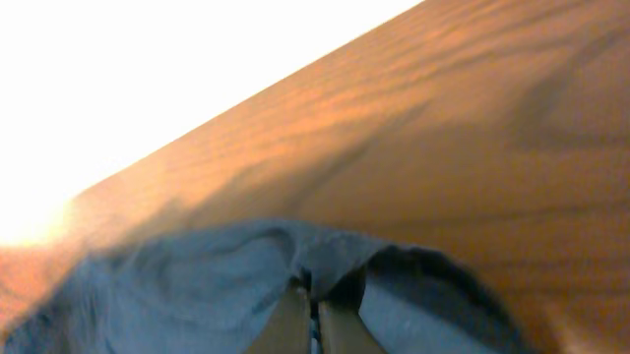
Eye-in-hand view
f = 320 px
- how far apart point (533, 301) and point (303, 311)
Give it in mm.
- roughly 101 mm
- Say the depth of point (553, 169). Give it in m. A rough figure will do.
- roughly 0.13 m
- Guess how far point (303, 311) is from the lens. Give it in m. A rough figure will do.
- roughly 0.07 m
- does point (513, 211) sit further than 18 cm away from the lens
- no
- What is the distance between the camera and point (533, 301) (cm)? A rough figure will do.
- roughly 12 cm
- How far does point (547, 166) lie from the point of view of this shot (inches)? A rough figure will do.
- roughly 5 in
